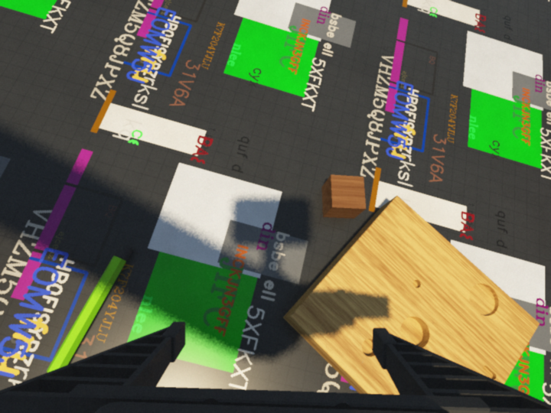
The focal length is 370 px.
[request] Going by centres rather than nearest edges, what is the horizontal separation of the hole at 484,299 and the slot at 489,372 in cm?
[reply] 5.2
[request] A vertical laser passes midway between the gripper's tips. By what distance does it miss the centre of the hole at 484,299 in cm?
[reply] 17.7
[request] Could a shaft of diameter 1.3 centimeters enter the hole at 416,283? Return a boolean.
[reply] False
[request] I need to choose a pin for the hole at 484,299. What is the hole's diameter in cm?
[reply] 2.5
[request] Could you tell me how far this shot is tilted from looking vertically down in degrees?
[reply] 20
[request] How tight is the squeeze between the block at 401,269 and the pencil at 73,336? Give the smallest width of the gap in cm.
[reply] 12.8
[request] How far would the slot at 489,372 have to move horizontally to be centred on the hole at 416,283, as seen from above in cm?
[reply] 7.9
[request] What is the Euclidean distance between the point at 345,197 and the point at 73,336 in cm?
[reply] 22.5
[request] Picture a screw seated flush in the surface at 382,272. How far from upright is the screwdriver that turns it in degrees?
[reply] 0
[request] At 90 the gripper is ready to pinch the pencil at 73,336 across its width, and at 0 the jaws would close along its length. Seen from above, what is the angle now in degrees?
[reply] 69
